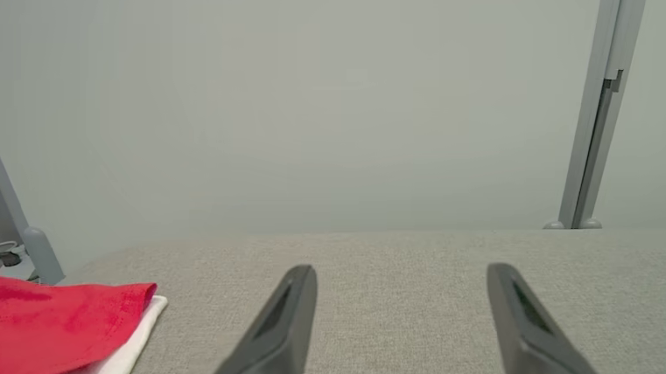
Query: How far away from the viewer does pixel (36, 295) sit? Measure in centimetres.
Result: Somewhere near 35.9 centimetres.
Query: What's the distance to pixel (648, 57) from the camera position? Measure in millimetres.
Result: The camera is 617 millimetres from pixel (648, 57).
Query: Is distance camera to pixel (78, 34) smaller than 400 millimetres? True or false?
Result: false
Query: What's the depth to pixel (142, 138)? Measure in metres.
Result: Close to 0.774 metres.
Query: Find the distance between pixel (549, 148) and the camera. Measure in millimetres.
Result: About 685 millimetres.
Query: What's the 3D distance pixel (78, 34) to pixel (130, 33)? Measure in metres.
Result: It's about 0.078 metres.
